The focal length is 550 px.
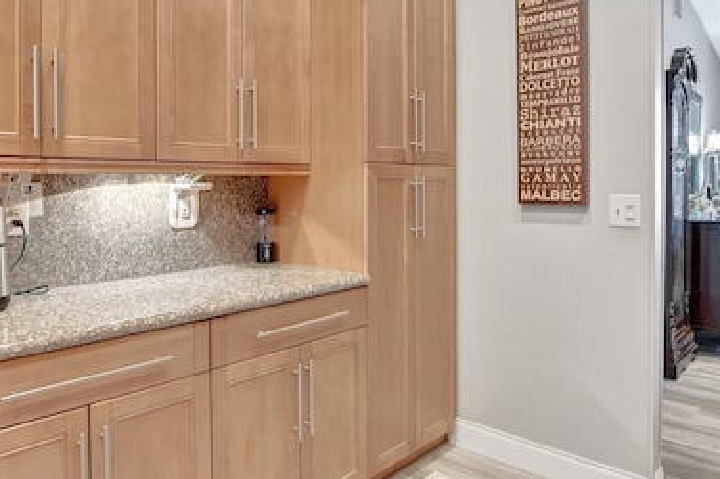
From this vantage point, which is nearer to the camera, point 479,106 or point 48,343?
point 48,343

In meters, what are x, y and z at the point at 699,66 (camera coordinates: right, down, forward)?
(3.32, -1.69, 5.16)

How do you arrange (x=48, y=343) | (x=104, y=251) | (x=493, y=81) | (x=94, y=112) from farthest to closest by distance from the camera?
(x=493, y=81) → (x=104, y=251) → (x=94, y=112) → (x=48, y=343)

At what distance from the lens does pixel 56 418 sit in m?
1.44

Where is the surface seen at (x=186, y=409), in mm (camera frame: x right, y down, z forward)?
(-510, 496, 1691)

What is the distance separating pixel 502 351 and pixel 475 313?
0.21 m

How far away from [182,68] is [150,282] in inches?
31.6

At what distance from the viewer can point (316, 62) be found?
7.56ft

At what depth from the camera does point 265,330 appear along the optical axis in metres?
1.88

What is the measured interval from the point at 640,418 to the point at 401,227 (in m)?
1.21

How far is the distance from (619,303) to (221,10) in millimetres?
1911

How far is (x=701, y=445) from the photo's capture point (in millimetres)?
2722

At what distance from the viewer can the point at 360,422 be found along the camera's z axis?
87.3 inches

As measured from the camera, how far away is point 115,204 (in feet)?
7.00

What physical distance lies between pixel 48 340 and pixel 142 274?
0.84 m

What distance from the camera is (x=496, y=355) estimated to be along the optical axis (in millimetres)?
2593

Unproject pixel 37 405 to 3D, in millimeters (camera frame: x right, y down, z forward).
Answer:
(-783, 398, 1403)

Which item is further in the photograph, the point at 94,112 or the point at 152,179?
the point at 152,179

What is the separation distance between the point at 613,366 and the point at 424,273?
0.86 metres

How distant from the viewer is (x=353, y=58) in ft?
7.10

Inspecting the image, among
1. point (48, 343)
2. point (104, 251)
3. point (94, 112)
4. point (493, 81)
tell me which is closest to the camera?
point (48, 343)

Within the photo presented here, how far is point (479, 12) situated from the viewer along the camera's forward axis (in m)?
2.52

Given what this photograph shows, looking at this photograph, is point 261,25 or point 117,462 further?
point 261,25
